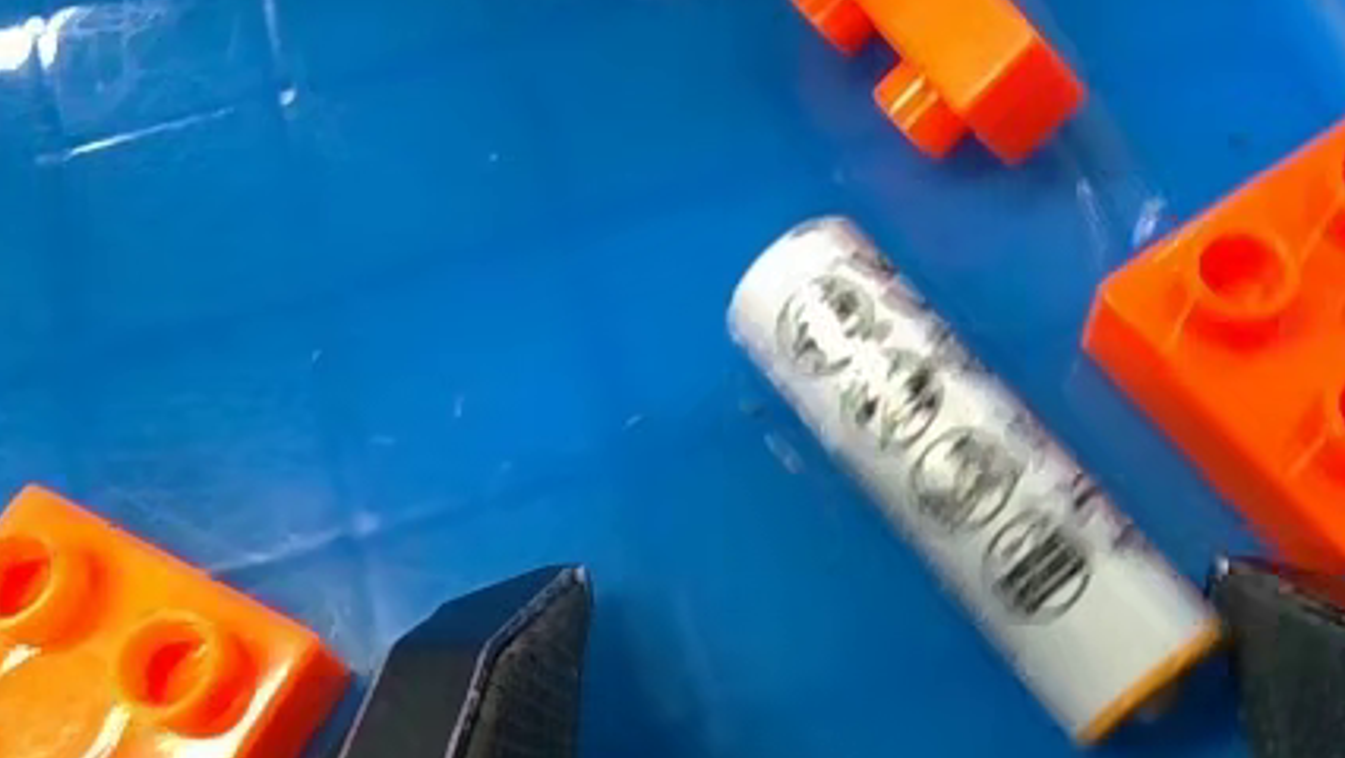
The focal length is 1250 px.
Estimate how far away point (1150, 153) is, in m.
0.12
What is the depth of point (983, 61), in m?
0.11
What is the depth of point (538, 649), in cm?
8.6
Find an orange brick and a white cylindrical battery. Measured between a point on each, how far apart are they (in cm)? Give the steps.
Orange brick: pixel (1343, 336), depth ≈ 10.1 cm
White cylindrical battery: pixel (1015, 525), depth ≈ 9.6 cm
Gap in the image plane ≈ 3.2 cm
Depth gap = 10.1 − 9.6 = 0.5 cm
Total distance = √(gap in the image plane² + depth gap²) = √(3.2² + 0.5²) = 3.2 cm
